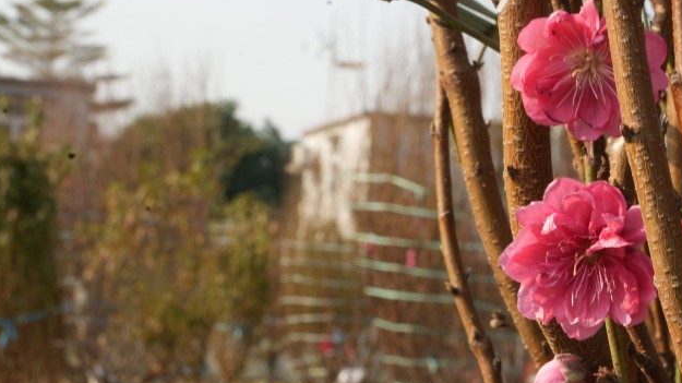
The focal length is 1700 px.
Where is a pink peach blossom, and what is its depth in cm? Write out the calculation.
Location: (581, 258)
Edge pixels: (549, 184), (624, 325)
Apparent size = sqrt((624 - 549)^2 + (325 - 184)^2) = 160 px
Actual size: about 4.3 cm
Depth = focal length * actual size / apparent size = 1700 * 4.3 / 160 = 45.7 cm
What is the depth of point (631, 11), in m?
0.454
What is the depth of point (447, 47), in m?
0.477
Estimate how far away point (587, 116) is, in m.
0.465
